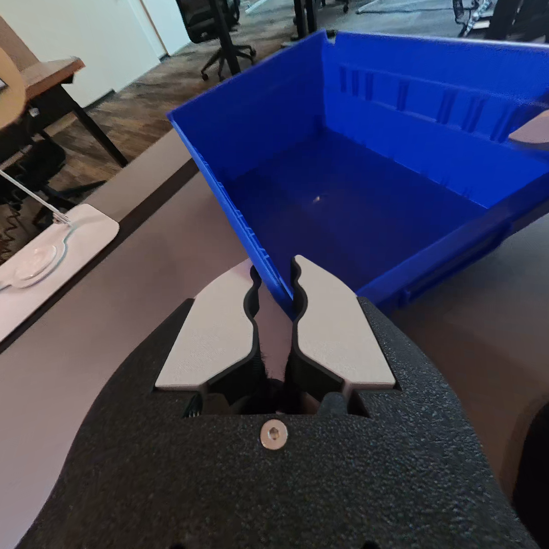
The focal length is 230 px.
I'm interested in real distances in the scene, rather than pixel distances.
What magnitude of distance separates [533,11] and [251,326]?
232.0cm

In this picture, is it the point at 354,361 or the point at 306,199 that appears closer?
the point at 354,361

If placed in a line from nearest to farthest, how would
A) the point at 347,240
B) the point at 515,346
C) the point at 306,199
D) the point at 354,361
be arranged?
the point at 354,361, the point at 515,346, the point at 347,240, the point at 306,199

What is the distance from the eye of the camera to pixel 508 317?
0.163 metres

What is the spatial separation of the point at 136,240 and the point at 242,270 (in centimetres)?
27.9

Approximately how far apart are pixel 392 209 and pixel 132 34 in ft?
16.717

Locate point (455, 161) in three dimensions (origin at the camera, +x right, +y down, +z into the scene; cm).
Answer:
(16.2, -10.2, 20.6)

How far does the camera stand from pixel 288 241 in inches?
9.70

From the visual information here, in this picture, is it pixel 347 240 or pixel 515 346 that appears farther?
pixel 347 240

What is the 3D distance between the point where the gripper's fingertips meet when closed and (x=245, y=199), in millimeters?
187

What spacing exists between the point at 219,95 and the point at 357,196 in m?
0.195

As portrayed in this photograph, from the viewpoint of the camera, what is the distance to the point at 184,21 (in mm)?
2239

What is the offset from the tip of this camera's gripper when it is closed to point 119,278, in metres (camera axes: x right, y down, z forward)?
(-0.195, 0.014, 0.145)

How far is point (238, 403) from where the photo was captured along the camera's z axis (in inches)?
6.97

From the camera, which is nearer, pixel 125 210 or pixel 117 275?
pixel 117 275

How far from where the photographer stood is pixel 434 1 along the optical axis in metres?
2.176

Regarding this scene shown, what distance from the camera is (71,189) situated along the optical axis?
1.715m

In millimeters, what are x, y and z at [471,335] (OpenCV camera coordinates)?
(140, 43, 163)

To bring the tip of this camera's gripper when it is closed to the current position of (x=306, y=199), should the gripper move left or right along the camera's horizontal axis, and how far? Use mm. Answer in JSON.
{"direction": "right", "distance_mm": 38}

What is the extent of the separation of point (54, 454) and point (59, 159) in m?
1.920

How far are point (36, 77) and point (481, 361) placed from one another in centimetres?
187.8

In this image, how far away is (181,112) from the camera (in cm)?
25.8

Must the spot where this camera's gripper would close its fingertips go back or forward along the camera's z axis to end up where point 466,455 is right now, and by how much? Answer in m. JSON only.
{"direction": "back", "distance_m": 0.095}

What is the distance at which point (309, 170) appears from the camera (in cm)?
29.9

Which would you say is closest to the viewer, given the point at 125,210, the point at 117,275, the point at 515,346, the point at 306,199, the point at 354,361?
the point at 354,361

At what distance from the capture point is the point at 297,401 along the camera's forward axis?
6.67 inches

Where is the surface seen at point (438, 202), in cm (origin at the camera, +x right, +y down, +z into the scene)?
(15.7, -6.9, 22.1)
